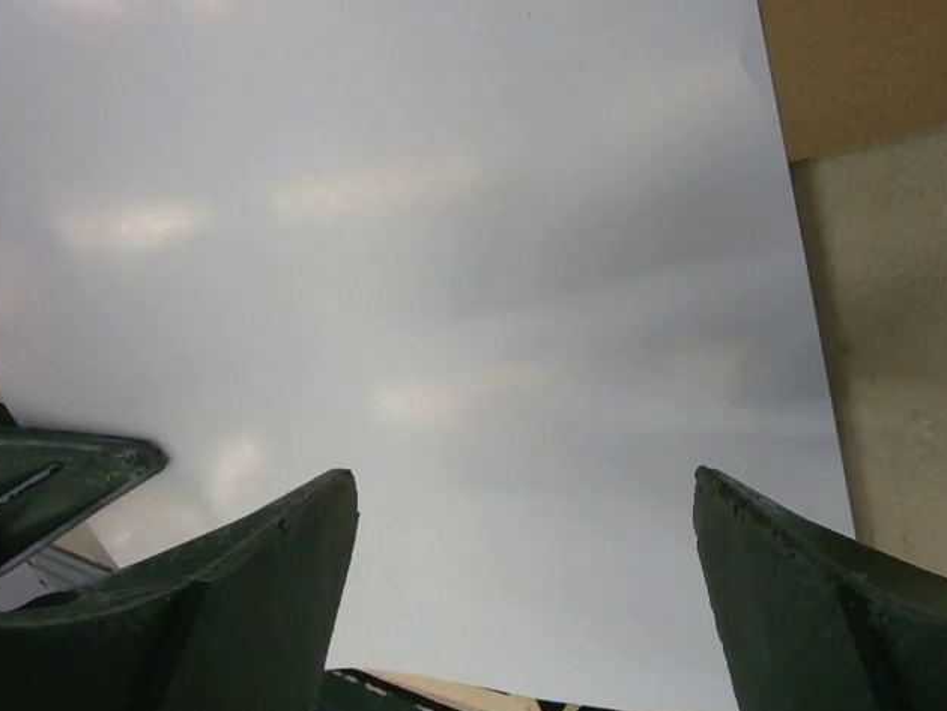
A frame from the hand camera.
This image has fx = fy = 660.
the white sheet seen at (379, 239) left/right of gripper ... left
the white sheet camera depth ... 9 in
